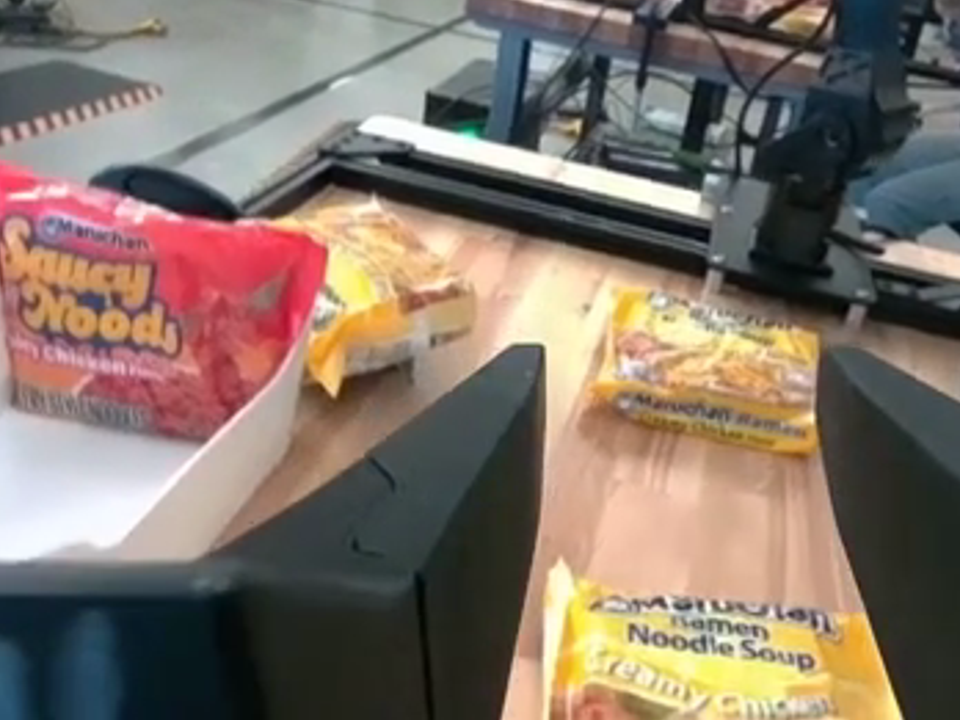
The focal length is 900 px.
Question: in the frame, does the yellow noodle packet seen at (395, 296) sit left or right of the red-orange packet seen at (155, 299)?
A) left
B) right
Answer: B

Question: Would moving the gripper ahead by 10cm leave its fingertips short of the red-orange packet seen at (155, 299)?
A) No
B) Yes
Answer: B

